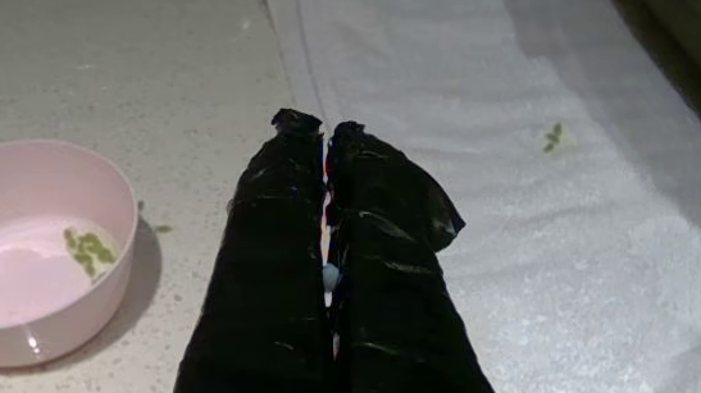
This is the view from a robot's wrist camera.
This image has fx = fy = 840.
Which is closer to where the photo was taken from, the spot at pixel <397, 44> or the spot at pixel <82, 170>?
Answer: the spot at pixel <82, 170>
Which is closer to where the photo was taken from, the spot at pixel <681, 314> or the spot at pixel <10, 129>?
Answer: the spot at pixel <681, 314>
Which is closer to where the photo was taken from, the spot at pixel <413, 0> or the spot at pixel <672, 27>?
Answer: the spot at pixel <672, 27>
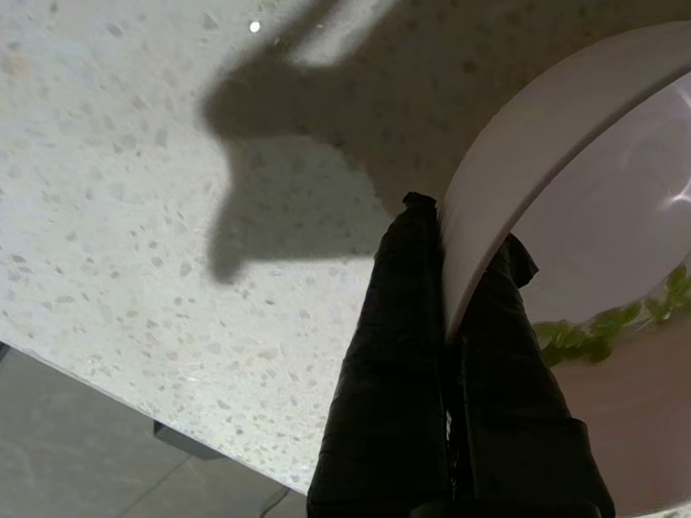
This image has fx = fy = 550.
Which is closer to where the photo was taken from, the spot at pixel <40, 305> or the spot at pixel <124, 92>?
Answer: the spot at pixel <124, 92>
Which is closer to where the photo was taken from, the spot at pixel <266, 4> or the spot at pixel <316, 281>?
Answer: the spot at pixel <266, 4>
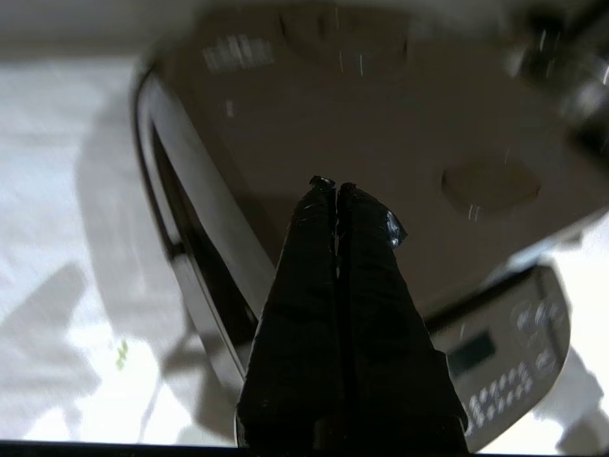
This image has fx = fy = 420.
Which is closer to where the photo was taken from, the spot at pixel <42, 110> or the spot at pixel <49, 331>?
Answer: the spot at pixel <49, 331>
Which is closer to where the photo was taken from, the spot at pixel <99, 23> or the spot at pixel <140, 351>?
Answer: the spot at pixel <140, 351>
